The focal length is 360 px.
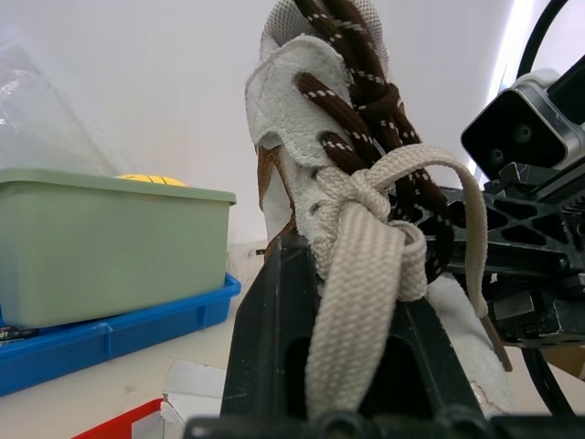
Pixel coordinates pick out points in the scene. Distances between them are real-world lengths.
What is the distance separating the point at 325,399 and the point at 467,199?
1.97 inches

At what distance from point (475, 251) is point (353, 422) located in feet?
0.18

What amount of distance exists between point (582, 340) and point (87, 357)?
42.4cm

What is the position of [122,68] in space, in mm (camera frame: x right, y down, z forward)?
(-261, -235, 549)

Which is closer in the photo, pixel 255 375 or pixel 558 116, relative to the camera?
pixel 255 375

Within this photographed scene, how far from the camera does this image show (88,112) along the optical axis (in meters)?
0.53

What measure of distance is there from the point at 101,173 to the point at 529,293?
1.916 feet

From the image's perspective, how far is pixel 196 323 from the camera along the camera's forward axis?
1.554ft

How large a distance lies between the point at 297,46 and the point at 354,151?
2.9 cm

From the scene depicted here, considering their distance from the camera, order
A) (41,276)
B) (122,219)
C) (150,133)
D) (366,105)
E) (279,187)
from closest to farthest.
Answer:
1. (366,105)
2. (279,187)
3. (41,276)
4. (122,219)
5. (150,133)

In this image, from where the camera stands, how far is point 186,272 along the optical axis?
18.26 inches

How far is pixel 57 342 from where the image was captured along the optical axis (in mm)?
345

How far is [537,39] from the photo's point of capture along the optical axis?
0.588 feet

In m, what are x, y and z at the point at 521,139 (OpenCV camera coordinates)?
(0.110, -0.039, 0.170)

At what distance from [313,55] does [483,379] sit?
0.290ft

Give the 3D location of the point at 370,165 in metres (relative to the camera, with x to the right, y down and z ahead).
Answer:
(0.017, -0.012, 0.079)

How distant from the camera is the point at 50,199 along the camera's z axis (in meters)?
0.36

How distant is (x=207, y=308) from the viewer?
473mm

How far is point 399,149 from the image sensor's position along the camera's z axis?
7.1 cm

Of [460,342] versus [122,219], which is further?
[122,219]

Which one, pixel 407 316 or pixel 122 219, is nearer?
pixel 407 316

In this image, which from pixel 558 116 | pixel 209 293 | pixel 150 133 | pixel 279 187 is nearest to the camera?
pixel 279 187

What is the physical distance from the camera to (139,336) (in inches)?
16.33
